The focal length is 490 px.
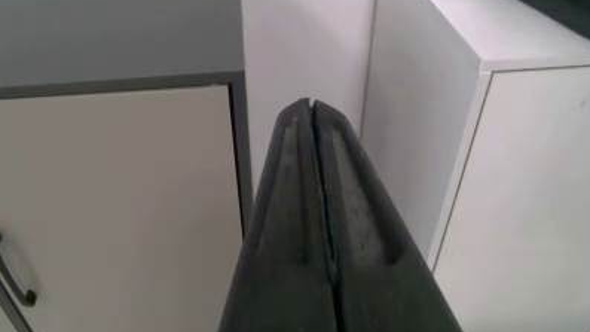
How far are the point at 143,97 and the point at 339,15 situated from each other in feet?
1.265

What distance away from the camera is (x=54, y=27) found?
1.443ft

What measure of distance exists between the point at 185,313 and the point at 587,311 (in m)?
0.558

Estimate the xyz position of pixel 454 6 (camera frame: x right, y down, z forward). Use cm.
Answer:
(15.5, -15.7, 47.0)

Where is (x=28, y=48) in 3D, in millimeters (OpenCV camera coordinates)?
(-237, -105, 410)

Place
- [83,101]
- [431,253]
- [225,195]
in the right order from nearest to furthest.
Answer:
[83,101] → [225,195] → [431,253]

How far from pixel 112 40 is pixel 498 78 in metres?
0.338

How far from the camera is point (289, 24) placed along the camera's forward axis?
0.675m

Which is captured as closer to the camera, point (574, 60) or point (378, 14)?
point (574, 60)

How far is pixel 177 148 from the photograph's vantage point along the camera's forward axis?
1.368 ft

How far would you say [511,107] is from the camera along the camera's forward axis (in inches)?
17.17

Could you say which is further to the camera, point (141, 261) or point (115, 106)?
point (141, 261)

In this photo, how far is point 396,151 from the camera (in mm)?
637

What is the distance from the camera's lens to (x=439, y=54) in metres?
0.478

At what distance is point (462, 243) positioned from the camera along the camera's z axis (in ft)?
1.856

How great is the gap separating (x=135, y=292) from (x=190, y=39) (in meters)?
0.308

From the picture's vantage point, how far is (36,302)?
21.51 inches

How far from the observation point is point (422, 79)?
0.523 meters

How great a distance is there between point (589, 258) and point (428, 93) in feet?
1.015

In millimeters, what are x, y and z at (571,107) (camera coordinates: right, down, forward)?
(250, -54, 446)

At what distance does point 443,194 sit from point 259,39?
1.139 feet

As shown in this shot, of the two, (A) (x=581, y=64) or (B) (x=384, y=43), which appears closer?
(A) (x=581, y=64)

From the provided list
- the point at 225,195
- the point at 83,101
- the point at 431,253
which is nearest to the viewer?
the point at 83,101
